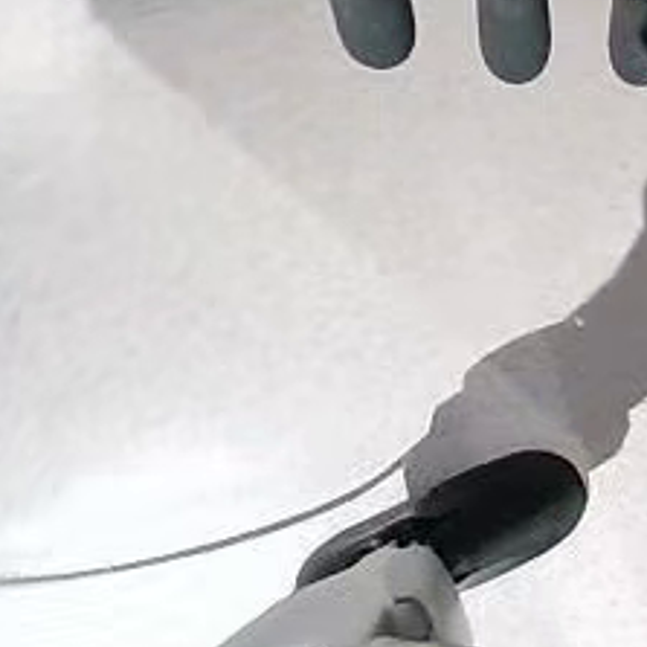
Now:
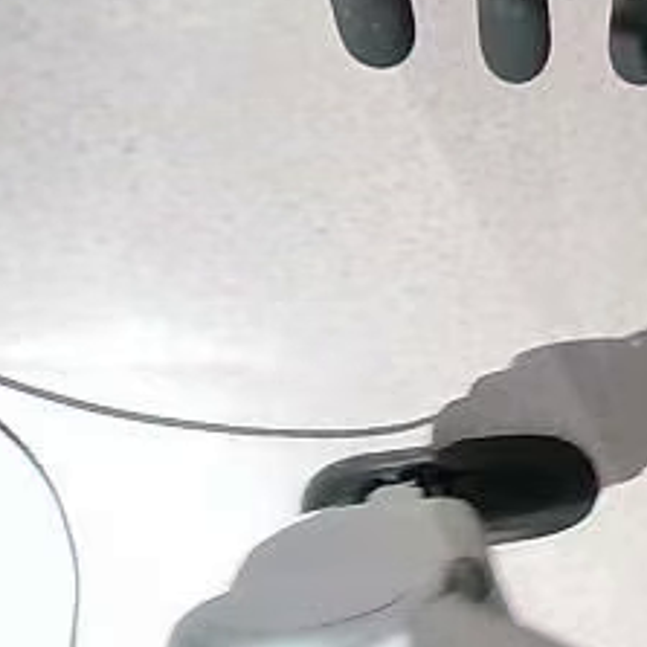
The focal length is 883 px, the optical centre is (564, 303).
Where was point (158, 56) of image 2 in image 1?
[12, 224]
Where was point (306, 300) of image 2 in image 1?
[237, 404]
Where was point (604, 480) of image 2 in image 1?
[587, 471]
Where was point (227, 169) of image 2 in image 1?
[117, 307]
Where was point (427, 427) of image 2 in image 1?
[397, 477]
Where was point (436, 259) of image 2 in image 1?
[350, 320]
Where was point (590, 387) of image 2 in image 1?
[544, 386]
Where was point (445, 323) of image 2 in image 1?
[379, 378]
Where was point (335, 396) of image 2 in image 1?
[297, 485]
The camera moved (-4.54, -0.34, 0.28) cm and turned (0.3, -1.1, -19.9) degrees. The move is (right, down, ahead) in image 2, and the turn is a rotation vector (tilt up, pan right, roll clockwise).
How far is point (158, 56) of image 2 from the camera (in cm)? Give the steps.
Match in image 1: (12, 224)
Lens distortion: too large to triangulate
Estimated depth ≈ 62.3 cm
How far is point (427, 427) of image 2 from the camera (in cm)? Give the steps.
Match in image 1: (397, 477)
Lens distortion: small
With the camera's turn undone = (397, 477) rotated by (-0.3, 1.1, 19.9) degrees = (364, 417)
Parallax in x = 364 - 427 = -63 px
Pixels from centre = 364 - 564 = -200 px
Depth = (focal length · move right - pixels from centre · move ahead) / parallax = (883 · (-4.54) - (-200) · 0.28) / (-63) = (-4008.82 - (-56)) / (-63) = -3952.82 / (-63) = 62.7 cm
